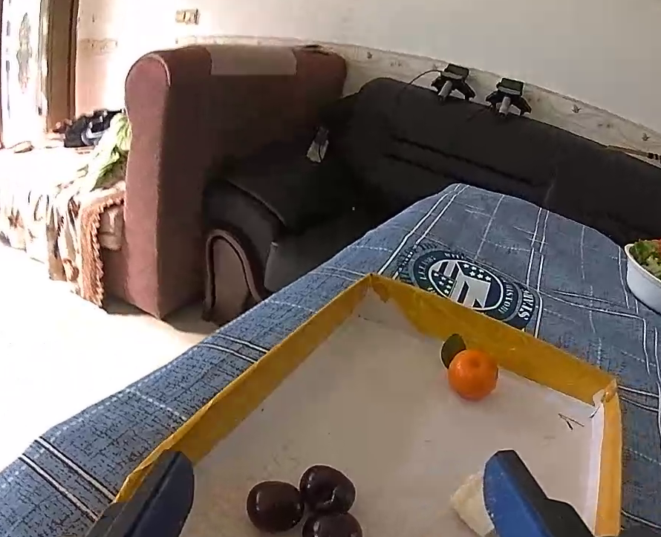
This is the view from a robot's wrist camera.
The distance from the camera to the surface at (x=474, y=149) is 1527 millimetres.
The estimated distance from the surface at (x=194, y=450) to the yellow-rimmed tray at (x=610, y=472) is 255 millimetres.
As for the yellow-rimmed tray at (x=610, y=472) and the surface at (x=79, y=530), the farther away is the yellow-rimmed tray at (x=610, y=472).
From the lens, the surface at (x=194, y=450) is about 221 millimetres away.
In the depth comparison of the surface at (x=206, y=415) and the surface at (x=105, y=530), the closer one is the surface at (x=105, y=530).
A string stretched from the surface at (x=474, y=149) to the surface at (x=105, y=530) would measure 1627 millimetres.
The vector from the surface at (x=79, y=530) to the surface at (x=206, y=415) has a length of 94 millimetres.
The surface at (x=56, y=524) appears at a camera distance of 173 millimetres.
